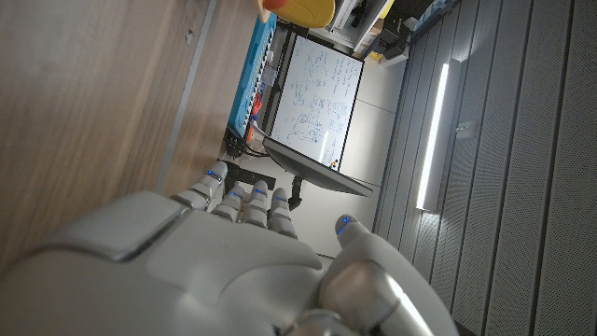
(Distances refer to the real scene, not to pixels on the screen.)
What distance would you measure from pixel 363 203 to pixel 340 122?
902mm

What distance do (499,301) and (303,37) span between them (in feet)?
7.87

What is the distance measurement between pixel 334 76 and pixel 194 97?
2.11 metres

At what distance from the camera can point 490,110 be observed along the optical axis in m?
1.42

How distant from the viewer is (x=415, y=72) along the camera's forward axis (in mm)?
2295

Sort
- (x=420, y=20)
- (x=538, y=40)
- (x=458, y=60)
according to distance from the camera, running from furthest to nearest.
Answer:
(x=420, y=20) → (x=458, y=60) → (x=538, y=40)

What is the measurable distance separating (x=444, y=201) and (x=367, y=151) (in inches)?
37.44

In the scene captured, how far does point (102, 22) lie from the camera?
0.13 m

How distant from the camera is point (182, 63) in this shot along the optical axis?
0.23 metres

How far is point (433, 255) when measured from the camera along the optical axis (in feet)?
5.19

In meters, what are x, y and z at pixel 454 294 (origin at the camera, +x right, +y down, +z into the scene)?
(1.058, 0.740, 1.365)

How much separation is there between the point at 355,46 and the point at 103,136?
2.50m

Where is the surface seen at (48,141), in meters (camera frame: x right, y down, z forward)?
(-0.138, -0.016, 0.116)

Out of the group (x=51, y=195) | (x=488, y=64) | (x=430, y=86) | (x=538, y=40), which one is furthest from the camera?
(x=430, y=86)

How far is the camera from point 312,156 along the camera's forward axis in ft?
6.84

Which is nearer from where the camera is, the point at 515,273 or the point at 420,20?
the point at 515,273

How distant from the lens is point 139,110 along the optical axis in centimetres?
18.3

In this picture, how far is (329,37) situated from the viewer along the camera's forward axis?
2226 millimetres

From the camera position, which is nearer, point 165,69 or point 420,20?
point 165,69

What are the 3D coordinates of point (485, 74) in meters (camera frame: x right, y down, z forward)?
(1.393, -0.666, 1.507)

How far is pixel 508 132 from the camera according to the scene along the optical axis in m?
1.28

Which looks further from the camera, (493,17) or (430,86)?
(430,86)

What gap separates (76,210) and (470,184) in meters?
1.88
